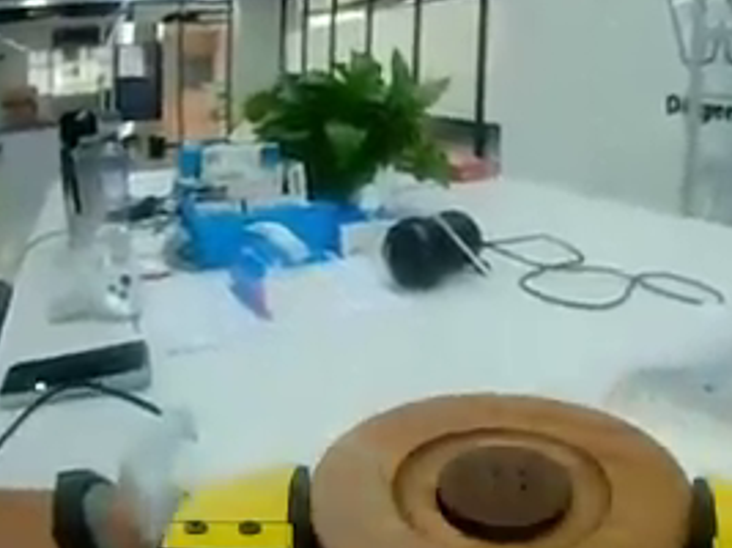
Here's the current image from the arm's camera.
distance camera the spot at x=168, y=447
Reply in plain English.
The distance from the camera to the spot at x=168, y=447 is 22.0 centimetres.

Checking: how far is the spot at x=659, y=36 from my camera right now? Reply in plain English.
From the viewpoint of this photo, the spot at x=659, y=36 is 256.9 centimetres away.

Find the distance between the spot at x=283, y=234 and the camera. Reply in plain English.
From where the picture was taken, the spot at x=283, y=234 is about 69.3 centimetres away.

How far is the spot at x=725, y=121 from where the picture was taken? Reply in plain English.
In camera coordinates, the spot at x=725, y=121 has a depth of 227.8 centimetres.

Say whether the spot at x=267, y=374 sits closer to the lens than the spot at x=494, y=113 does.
Yes.

